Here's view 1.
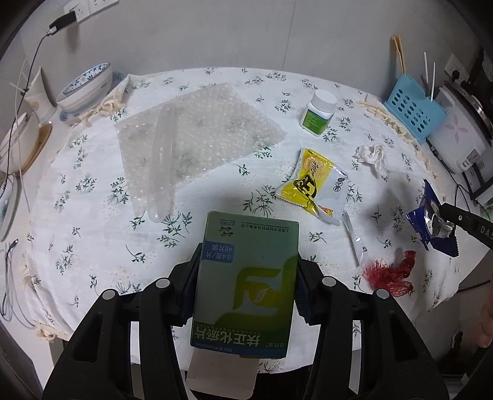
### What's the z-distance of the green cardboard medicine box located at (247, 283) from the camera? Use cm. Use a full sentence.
From where the picture was taken, the green cardboard medicine box located at (247, 283) is about 8 centimetres away.

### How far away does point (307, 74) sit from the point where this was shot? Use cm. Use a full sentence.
Relative to the camera, point (307, 74) sits at a depth of 38 centimetres.

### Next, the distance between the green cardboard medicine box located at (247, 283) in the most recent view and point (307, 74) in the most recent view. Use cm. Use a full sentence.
A straight line from the green cardboard medicine box located at (247, 283) in the most recent view to point (307, 74) in the most recent view would be 49 centimetres long.

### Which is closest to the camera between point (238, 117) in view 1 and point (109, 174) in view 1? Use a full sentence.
Between point (238, 117) in view 1 and point (109, 174) in view 1, the one that comes first in depth is point (109, 174) in view 1.

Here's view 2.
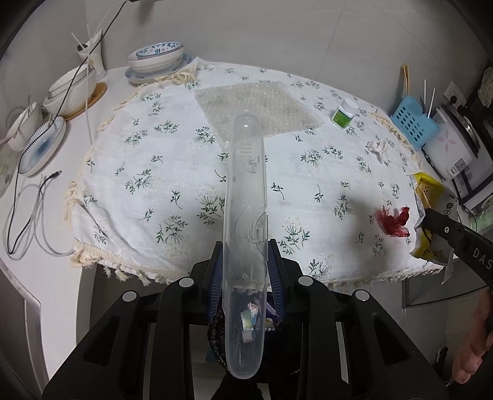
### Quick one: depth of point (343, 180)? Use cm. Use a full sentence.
The distance from the camera to point (343, 180) is 30 centimetres.

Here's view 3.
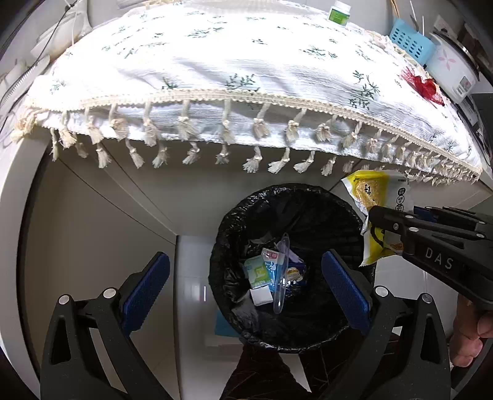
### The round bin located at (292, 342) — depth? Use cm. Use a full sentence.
Seen from the camera, the round bin located at (292, 342) lies at a depth of 24 centimetres.

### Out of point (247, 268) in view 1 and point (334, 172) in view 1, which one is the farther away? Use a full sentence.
Of point (247, 268) in view 1 and point (334, 172) in view 1, the one sitting further away is point (334, 172) in view 1.

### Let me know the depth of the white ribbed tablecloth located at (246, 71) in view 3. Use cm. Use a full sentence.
The distance from the camera to the white ribbed tablecloth located at (246, 71) in view 3 is 11 centimetres.

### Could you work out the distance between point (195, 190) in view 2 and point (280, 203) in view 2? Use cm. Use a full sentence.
The Euclidean distance from point (195, 190) in view 2 to point (280, 203) in view 2 measures 12 centimetres.

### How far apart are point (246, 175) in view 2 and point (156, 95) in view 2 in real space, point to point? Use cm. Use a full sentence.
The segment joining point (246, 175) in view 2 and point (156, 95) in view 2 has a length of 35 centimetres.

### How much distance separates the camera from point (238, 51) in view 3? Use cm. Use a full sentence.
Point (238, 51) in view 3 has a depth from the camera of 11 centimetres.

